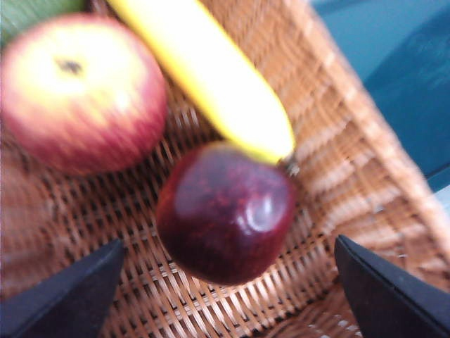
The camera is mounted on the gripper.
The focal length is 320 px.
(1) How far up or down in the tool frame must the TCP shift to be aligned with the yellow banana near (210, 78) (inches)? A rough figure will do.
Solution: up by 2
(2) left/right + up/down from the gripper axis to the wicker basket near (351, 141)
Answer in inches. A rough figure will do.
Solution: right by 2; up by 1
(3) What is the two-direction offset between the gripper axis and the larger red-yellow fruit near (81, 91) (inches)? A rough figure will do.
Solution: left by 2; up by 2
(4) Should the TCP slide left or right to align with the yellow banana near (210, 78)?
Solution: left
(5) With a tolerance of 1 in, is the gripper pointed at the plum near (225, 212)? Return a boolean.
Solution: true
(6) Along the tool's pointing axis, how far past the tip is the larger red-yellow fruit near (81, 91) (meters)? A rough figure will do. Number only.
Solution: 0.02
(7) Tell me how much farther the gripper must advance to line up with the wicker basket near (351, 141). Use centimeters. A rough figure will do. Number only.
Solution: 5
